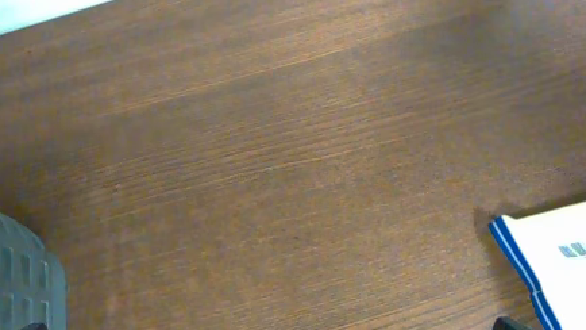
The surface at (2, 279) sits 27.0 cm from the camera.
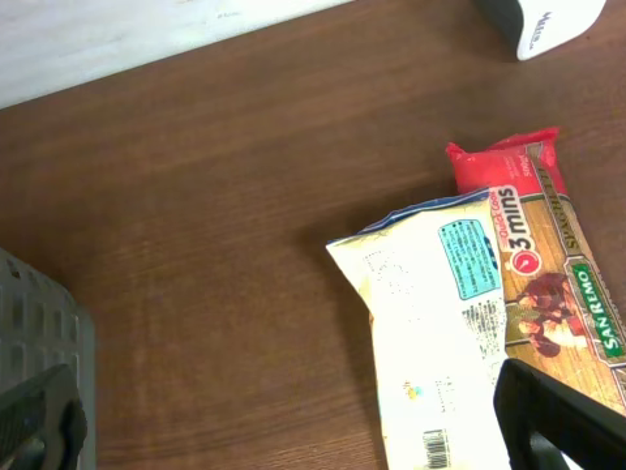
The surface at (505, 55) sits 43.8 cm from the camera.
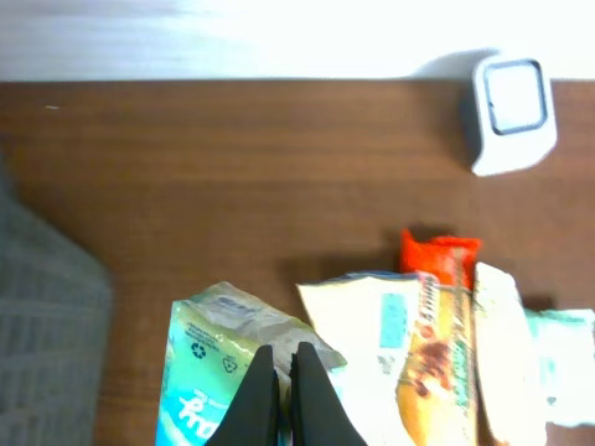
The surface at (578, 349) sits 44.5 cm from the camera.
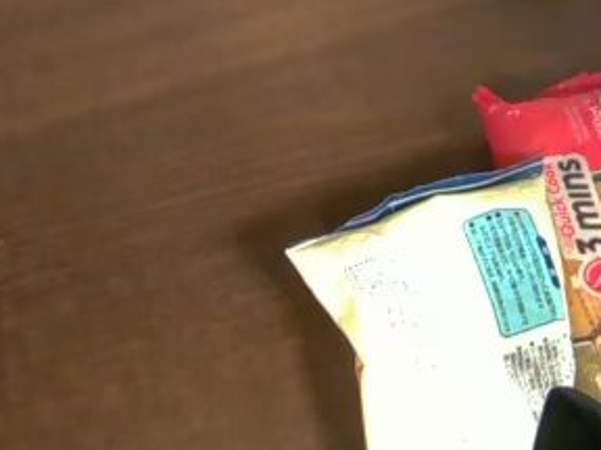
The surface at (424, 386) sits 33.6 cm from the camera.
